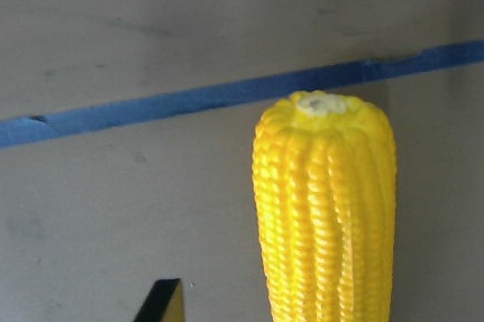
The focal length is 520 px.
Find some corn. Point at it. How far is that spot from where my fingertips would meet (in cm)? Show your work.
Where the fingertips would meet: at (337, 289), depth ≈ 16.0 cm
Corn: at (325, 156), depth ≈ 16.9 cm
Ahead = object depth - fingertip depth = 16.9 - 16.0 = 0.9 cm
Right of the fingertips ≈ -0.3 cm
Down from the fingertips ≈ -4.0 cm
Straight-line distance = √(ahead² + right² + down²) = √(0.9² + (-0.3)² + (-4.0)²) = 4.1 cm
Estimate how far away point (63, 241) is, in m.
0.21
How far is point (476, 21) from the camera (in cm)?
20.4
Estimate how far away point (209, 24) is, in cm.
18.9
